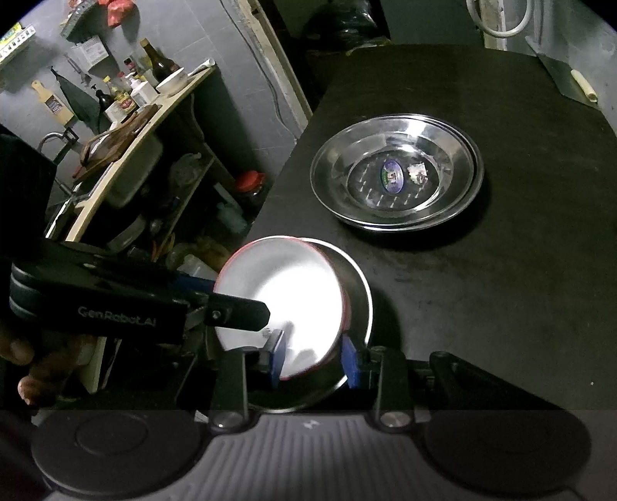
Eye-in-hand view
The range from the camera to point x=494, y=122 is 27.3 centimeters.
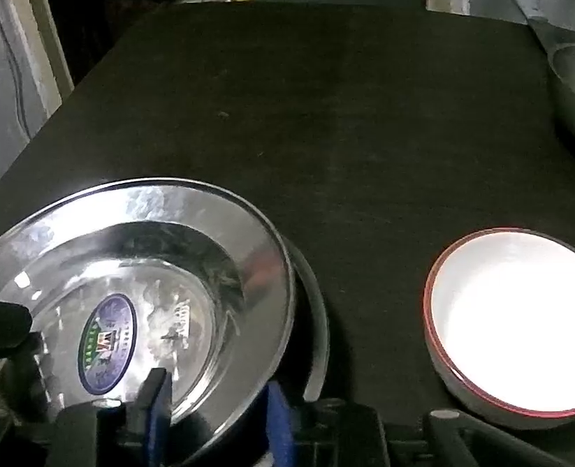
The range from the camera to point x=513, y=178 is 29.4 centimeters.
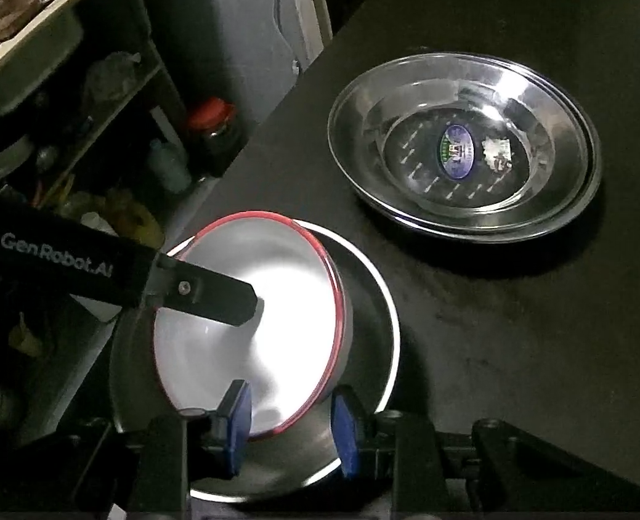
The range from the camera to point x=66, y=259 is 10.8 centimeters.
